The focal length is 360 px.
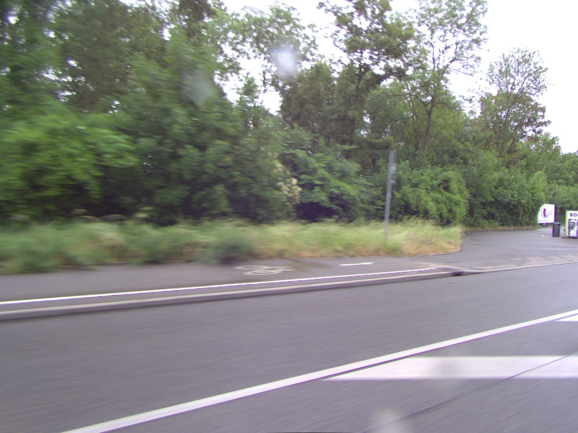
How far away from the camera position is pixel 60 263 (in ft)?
24.8

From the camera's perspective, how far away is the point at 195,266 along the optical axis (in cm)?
826

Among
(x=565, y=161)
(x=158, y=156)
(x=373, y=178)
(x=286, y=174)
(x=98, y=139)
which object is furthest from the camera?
(x=565, y=161)

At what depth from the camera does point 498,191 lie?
111ft

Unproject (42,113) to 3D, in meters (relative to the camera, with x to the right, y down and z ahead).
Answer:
(-8.14, -3.27, 12.40)

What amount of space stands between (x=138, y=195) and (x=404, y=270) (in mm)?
9154

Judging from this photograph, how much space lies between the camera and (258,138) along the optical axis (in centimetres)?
1412

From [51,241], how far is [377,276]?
22.6 ft

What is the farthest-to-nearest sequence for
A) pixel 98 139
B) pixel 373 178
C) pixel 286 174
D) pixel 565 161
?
pixel 565 161, pixel 373 178, pixel 286 174, pixel 98 139

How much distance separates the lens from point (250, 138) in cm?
1232

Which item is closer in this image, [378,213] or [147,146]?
[147,146]

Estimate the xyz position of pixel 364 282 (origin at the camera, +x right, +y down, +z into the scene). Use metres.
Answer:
(1.69, 1.41, 7.83)

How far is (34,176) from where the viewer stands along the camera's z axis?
10.6 metres

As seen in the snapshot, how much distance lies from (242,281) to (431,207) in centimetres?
1662

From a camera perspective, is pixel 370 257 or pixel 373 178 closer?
pixel 370 257

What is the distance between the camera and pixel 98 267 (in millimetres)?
7577

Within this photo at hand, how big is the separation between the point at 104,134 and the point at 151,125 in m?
1.60

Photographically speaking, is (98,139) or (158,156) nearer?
(98,139)

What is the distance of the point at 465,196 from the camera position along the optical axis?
3108 centimetres

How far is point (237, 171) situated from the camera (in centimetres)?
1249

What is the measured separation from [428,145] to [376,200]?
1666 centimetres

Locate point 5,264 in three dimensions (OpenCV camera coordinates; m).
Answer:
(-5.31, 0.87, 7.06)

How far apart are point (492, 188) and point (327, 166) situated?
2410 cm
